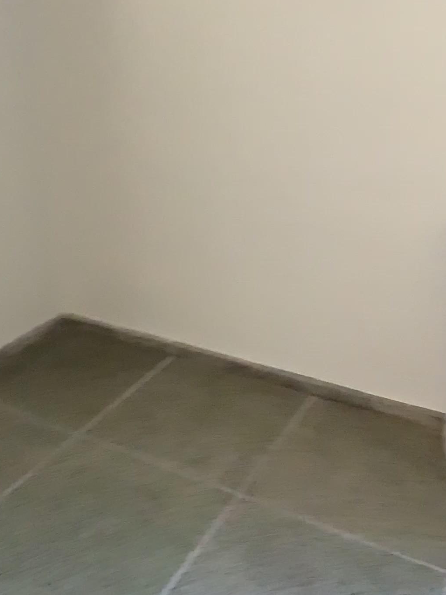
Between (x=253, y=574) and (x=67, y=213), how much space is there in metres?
1.81

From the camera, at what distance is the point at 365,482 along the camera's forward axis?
2.38m

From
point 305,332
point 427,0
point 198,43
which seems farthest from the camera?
point 305,332

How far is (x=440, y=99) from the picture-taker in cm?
223

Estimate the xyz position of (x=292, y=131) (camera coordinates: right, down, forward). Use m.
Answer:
(0.26, -0.60, 2.51)

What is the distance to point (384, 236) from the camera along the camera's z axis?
8.18ft

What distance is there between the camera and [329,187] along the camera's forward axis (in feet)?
8.28

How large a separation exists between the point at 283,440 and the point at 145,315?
2.98 ft

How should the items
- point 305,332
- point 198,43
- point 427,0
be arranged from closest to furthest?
point 427,0
point 198,43
point 305,332

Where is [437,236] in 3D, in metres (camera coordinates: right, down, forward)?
(0.73, -0.21, 2.40)

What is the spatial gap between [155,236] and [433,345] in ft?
3.95

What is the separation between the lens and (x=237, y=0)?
2410 millimetres

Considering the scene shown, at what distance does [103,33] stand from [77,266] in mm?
1074

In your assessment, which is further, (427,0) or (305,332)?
(305,332)

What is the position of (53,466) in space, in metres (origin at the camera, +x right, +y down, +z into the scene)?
(-0.59, 0.58, 2.44)

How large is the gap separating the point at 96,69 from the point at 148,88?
0.26 m

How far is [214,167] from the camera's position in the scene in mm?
2710

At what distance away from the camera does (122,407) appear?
109 inches

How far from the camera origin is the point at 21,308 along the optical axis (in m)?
3.25

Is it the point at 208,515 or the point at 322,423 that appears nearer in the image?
the point at 208,515

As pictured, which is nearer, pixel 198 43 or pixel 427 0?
pixel 427 0

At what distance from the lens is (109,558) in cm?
207

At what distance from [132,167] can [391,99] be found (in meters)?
1.11
